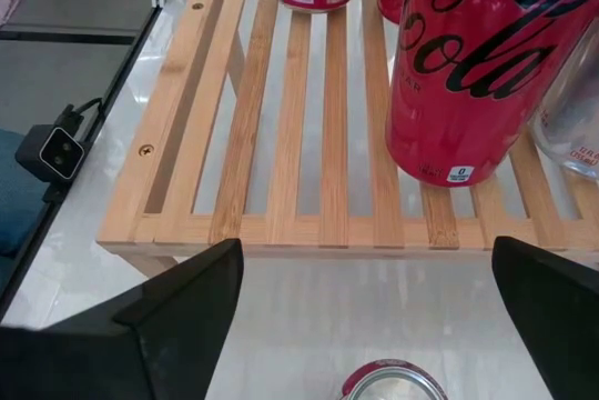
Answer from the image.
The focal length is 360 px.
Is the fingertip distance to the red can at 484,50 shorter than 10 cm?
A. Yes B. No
A.
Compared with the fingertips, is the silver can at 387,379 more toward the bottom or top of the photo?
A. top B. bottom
B.
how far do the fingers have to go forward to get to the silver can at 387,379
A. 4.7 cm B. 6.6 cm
A.
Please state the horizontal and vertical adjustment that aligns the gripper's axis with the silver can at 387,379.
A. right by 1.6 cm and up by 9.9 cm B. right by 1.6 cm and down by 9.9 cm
B.
